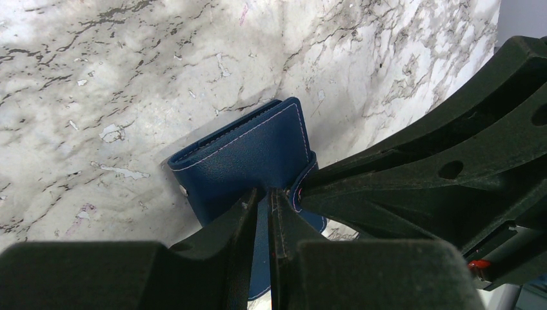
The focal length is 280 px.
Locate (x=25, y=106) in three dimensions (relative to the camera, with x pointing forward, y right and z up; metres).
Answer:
(0.092, -0.084, 0.017)

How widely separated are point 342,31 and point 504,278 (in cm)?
16.5

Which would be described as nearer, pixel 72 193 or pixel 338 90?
pixel 72 193

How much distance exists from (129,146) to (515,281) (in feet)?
0.588

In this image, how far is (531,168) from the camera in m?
0.097

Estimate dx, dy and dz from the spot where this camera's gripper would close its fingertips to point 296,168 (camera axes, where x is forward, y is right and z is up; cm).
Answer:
(1.7, 1.9, 1.3)

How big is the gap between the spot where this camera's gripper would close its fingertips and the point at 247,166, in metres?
0.018

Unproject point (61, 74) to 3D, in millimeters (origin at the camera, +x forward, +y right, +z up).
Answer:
(96, -75, 29)

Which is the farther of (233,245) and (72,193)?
(72,193)

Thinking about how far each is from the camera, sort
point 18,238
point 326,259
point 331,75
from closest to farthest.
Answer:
1. point 326,259
2. point 18,238
3. point 331,75

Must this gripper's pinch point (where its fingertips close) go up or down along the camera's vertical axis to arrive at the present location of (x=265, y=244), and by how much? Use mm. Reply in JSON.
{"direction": "down", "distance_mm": 32}

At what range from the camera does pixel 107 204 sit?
0.385 feet

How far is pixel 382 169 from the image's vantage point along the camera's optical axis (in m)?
0.145

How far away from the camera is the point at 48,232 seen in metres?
0.106

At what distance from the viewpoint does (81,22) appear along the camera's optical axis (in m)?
0.096

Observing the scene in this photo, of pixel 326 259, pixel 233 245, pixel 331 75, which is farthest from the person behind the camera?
pixel 331 75

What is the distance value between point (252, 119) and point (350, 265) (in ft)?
0.380

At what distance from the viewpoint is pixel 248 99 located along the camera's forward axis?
15.2cm

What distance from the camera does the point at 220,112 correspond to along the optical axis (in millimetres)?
142

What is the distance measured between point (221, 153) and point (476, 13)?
40.4cm

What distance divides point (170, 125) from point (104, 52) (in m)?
0.038

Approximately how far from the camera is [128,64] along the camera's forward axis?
0.109m

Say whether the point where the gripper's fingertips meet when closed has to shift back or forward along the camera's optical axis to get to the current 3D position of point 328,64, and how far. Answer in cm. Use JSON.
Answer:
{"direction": "forward", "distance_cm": 3.9}

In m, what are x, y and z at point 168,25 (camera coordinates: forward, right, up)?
(0.115, -0.045, 0.055)

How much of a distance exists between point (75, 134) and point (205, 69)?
0.196 feet

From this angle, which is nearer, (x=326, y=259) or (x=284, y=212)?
(x=326, y=259)

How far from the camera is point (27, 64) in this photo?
90 mm
